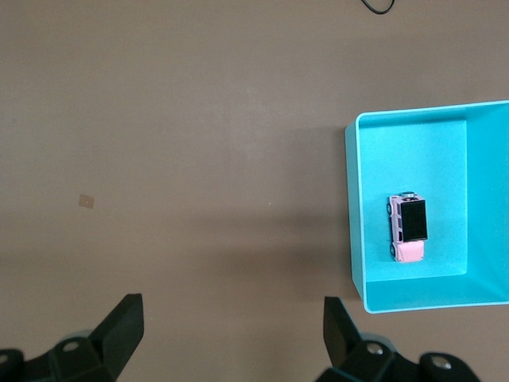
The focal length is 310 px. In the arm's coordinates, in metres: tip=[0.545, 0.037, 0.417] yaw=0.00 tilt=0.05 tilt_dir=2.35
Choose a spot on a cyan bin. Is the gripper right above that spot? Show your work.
Cyan bin: pixel (355, 207)
Going straight down, the gripper lands at: (256, 206)
Error right in the picture ≈ 0.168 m
Error up in the picture ≈ 0.003 m
Picture right, in the arm's axes = (cos(yaw), sin(yaw)) = (cos(0.00), sin(0.00)) = (1.000, 0.000)
Picture up, in the arm's axes = (-sin(yaw), cos(yaw)) = (0.000, 1.000)
Move = error right * picture right + error up * picture up = 0.168 * (1.000, 0.000) + 0.003 * (0.000, 1.000) = (0.168, 0.003) m
New position = tip + move = (0.545, 0.037) + (0.168, 0.003) = (0.713, 0.040) m
Length of the move = sqrt(0.168^2 + 0.003^2) = 0.168 m
Lined up (within 0.02 m)? 0.168 >= 0.02, so no
